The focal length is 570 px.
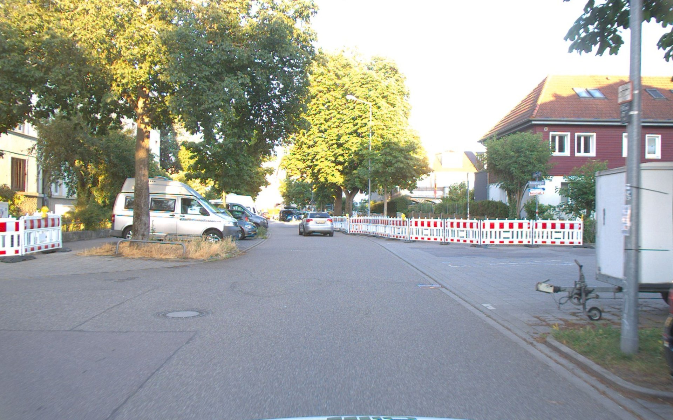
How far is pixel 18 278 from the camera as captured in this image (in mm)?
13103

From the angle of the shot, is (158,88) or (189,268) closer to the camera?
(189,268)

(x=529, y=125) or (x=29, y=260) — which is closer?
(x=29, y=260)

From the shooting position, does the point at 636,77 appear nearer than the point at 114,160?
Yes

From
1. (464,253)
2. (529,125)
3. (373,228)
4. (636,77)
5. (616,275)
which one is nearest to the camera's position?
(636,77)

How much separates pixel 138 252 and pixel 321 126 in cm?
3633

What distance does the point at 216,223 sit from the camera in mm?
21449

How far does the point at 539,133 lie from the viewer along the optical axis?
29.8 metres

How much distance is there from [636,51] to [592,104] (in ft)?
92.5

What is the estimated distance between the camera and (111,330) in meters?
7.10

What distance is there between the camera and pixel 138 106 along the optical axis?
18.4 meters

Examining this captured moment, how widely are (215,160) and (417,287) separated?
2108 cm

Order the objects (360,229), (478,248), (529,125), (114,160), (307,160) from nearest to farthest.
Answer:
(478,248) < (114,160) < (529,125) < (360,229) < (307,160)

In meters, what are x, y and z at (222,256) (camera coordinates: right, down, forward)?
(-3.83, 1.53, 18.09)

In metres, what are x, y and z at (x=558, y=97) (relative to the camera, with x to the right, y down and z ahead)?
(12.29, -5.93, 32.10)

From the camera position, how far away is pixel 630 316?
18.8ft

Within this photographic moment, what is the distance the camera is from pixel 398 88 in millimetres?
48985

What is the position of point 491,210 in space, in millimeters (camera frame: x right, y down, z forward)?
(8585, 217, 32497)

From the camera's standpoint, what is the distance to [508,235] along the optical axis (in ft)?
96.3

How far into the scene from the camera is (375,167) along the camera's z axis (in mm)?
35709

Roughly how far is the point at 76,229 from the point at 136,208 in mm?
3737

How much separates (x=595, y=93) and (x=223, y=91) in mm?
25440

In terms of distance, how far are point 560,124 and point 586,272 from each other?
79.1 ft
